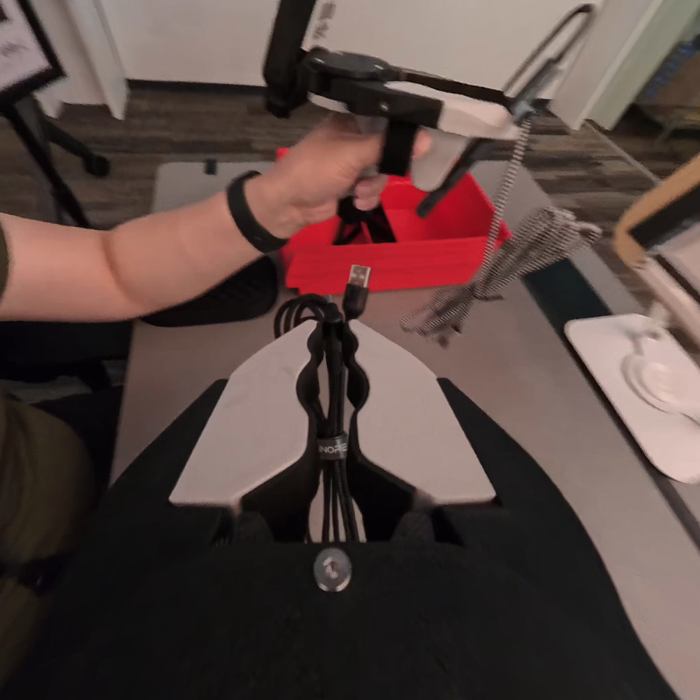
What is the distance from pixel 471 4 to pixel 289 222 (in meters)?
3.076

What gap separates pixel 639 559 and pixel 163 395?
20.76 inches

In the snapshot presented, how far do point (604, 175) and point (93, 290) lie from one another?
10.281 feet

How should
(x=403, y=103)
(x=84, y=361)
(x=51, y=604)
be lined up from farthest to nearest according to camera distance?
(x=84, y=361), (x=51, y=604), (x=403, y=103)

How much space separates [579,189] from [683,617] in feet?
8.469

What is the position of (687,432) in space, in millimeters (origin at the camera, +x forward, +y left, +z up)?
(428, -421, -101)

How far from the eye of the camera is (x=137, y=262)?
321 millimetres

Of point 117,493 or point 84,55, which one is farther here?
point 84,55

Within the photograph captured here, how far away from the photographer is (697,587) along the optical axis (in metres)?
0.340

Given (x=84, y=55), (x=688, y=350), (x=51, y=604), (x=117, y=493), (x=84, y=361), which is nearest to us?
(x=117, y=493)

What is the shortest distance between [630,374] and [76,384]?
1.379 meters

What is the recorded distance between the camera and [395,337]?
44.8 cm

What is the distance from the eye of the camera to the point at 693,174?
354 mm

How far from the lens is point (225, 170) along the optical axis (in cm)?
59.0

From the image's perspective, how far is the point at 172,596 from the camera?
4.7 cm

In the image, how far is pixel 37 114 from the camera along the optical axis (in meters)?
1.070

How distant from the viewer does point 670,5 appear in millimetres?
2250

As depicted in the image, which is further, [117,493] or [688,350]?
[688,350]

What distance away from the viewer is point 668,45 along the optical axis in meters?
2.346

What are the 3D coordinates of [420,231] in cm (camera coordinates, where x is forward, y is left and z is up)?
(56.7, -12.0, 20.9)

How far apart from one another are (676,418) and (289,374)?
1.830 ft

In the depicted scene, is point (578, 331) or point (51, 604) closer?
point (51, 604)

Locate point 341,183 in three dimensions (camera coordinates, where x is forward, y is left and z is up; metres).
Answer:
(0.251, 0.007, 0.131)
